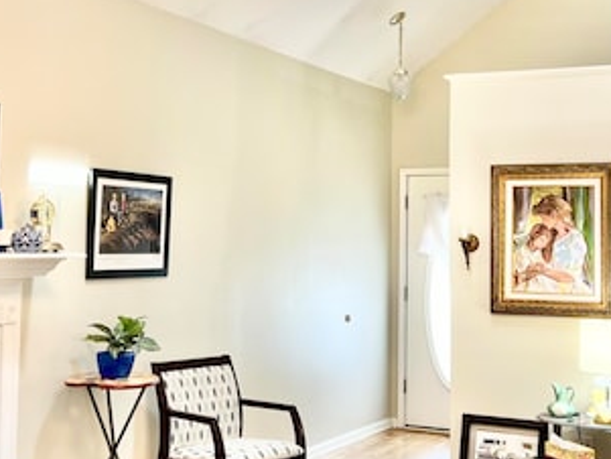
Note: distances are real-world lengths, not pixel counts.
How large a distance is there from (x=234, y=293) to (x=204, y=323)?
1.14 feet

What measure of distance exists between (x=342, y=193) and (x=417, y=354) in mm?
1627

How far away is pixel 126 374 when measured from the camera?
4.42 meters

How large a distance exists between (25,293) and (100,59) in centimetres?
126

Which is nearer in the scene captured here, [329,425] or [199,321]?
[199,321]

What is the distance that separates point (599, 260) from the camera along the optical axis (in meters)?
5.02

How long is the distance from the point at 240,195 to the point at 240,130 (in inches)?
16.4

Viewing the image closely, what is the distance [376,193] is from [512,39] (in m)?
1.68

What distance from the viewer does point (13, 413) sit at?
163 inches

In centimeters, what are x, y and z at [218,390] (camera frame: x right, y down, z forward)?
(-49, 92, 512)

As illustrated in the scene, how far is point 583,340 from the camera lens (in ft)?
15.7

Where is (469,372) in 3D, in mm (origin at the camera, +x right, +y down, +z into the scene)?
(1031, 896, 5429)

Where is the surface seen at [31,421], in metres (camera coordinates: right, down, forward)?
(-1.28, 0.90, 4.30)

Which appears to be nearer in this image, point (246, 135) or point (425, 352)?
point (246, 135)

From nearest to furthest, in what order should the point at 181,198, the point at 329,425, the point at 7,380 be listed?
1. the point at 7,380
2. the point at 181,198
3. the point at 329,425

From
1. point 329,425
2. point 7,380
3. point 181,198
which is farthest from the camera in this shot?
point 329,425

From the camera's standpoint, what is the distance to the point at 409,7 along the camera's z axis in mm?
6375

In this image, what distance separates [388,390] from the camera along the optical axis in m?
7.51

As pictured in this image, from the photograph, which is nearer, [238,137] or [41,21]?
[41,21]

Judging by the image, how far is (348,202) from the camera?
689cm

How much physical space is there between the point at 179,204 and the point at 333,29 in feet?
5.93

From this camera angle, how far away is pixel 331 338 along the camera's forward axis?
6.69 m

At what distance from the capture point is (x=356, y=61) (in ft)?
22.0
